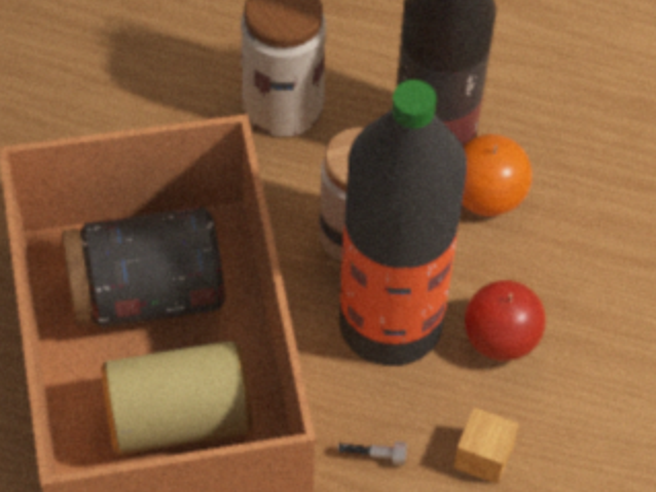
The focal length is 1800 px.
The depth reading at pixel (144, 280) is 4.7 feet.
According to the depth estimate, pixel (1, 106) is 5.3 feet from the camera.
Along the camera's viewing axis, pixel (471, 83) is 4.9 feet out.
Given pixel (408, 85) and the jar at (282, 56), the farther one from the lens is the jar at (282, 56).
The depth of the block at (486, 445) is 4.6 feet.
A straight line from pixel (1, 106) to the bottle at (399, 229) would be 1.6 feet long.
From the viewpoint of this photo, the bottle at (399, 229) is 4.3 feet away.
